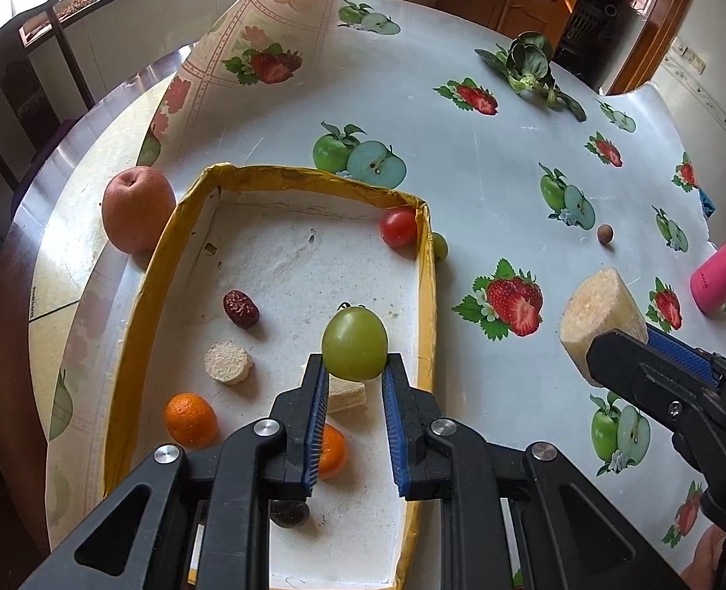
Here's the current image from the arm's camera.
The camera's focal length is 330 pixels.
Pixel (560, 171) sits 34.3 cm from the camera.
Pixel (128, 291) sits 23.1 cm from the camera.
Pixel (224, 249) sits 25.3 cm from the camera.
